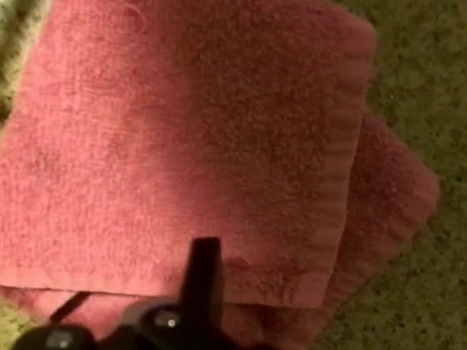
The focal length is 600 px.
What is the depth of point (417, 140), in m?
0.259
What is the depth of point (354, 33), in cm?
19.8
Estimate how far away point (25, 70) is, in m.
0.205
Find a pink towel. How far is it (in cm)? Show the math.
Location: (174, 121)
Edge pixels: (17, 83), (404, 243)
Apparent size = sqrt((404 - 17)**2 + (243 - 83)**2) = 419 px
True size ~ 15.4 cm
Depth = focal length * true size / apparent size = 600 * 15.4 / 419 = 22.1 cm
